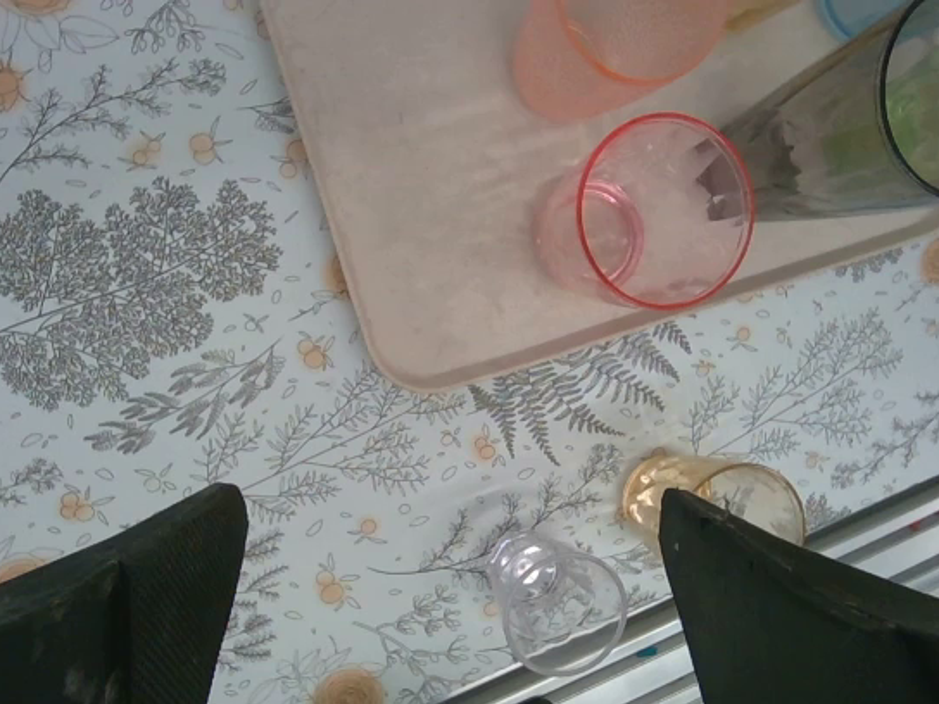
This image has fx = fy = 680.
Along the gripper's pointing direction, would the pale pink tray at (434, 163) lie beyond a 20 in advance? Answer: No.
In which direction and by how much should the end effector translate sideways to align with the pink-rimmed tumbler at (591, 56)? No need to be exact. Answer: 2 in right.
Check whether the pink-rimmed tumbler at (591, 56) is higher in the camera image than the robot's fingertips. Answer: Yes.
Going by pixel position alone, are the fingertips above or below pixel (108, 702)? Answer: Above.
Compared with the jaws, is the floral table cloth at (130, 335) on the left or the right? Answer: Left.
